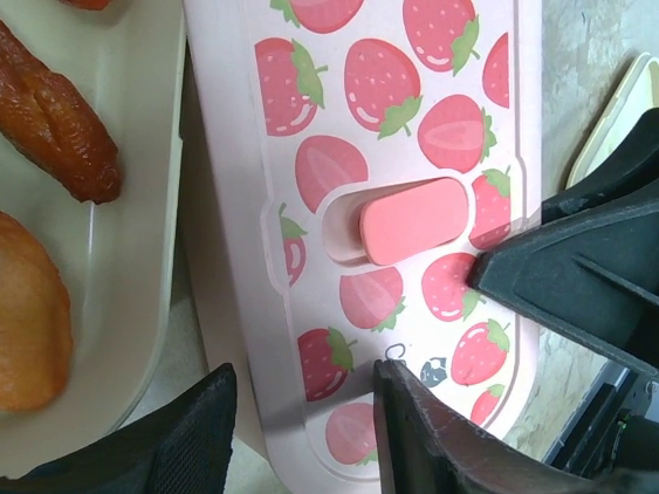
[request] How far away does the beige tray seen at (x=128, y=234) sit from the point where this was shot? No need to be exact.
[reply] 5 in
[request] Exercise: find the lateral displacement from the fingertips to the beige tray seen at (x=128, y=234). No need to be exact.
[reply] 2 in to the left
